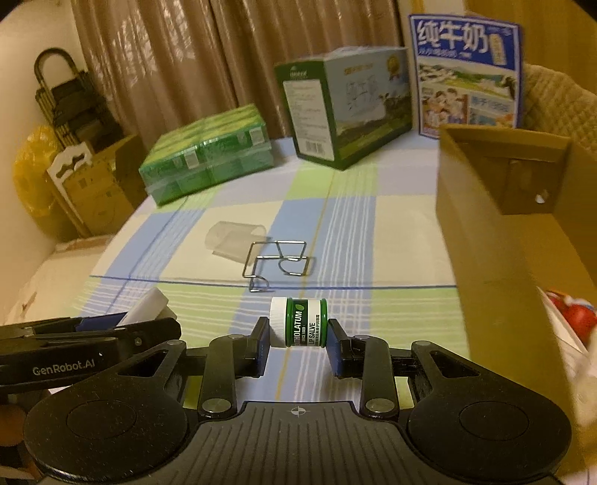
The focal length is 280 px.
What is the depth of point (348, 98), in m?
0.406
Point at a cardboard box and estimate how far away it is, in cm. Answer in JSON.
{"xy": [347, 100], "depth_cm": 40.7}
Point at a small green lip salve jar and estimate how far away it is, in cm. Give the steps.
Location: (297, 322)
Edge pixels: (269, 322), (327, 322)
Size in pixels = 327 − 269 = 58 px
True size ≈ 2.8 cm
Depth = focal length × true size ÷ size in pixels = 280 × 2.8 ÷ 58 = 13.5 cm
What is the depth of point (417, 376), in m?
0.077
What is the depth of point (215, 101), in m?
1.356
